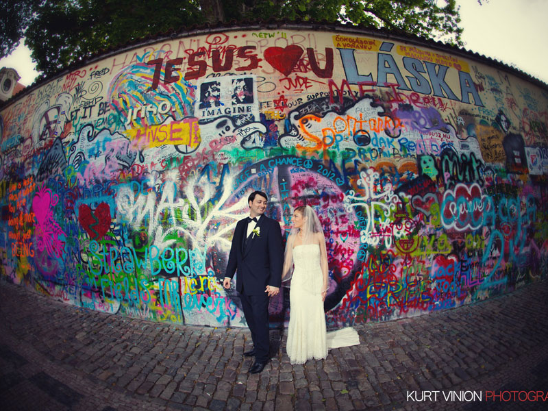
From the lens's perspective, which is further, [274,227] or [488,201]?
[488,201]

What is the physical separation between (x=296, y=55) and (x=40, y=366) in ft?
20.5

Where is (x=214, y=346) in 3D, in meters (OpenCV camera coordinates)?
(-0.89, 2.10, 3.72)

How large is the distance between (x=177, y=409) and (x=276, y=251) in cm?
193

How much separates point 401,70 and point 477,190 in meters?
2.89

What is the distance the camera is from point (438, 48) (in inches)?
217

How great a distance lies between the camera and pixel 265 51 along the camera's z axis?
15.8 feet

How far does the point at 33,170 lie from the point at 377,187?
7913 mm

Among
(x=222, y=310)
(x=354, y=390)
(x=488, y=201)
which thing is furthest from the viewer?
(x=488, y=201)

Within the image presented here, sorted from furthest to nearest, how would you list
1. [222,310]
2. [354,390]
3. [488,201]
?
[488,201] → [222,310] → [354,390]

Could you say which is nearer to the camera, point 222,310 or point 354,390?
point 354,390

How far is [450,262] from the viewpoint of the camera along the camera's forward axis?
467cm

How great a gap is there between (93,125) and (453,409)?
730 centimetres

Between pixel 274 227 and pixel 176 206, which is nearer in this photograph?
pixel 274 227

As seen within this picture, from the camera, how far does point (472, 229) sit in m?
4.90

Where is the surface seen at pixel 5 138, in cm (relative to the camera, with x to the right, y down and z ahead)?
(-793, -199, 747)

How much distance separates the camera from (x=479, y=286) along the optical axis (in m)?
4.94

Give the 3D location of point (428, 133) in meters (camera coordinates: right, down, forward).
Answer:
(3.02, -1.41, 4.86)

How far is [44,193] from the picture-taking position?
581 cm

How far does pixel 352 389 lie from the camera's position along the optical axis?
276 centimetres

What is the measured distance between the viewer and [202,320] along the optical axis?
4343 millimetres

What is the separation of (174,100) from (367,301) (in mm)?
5120

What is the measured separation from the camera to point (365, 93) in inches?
187
